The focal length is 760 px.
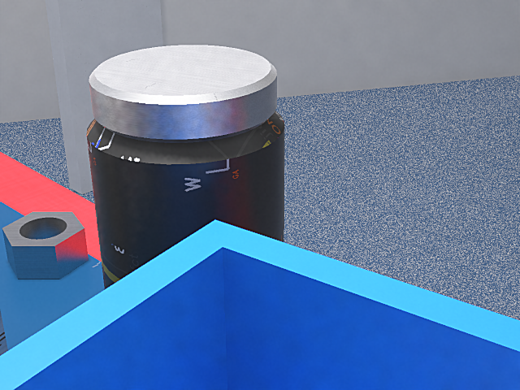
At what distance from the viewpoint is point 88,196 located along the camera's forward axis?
255.3cm

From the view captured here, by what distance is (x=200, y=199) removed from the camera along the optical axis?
0.234 metres

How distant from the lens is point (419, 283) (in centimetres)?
205.0

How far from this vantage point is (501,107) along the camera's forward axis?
3312 mm

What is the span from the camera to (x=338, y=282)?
19.0cm

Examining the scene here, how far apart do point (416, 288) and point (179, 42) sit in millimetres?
3145

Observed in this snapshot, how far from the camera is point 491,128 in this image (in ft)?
10.120

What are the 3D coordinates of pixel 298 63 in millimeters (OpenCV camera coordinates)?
(174, -591, 3412)

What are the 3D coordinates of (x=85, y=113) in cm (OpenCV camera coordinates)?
(-56.8, -26.6, 246.7)

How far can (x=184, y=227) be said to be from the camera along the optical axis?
237mm

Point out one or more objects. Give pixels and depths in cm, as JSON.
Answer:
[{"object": "nut", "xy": [45, 252], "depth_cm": 32.5}]

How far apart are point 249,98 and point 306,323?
0.238 feet

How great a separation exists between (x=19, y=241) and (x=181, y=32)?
9.794 feet

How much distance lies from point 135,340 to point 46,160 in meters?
2.759

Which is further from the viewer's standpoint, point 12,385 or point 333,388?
point 333,388

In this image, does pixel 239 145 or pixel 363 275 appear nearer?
pixel 363 275

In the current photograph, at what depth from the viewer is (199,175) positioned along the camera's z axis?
0.230m

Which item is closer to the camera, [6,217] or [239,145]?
[239,145]
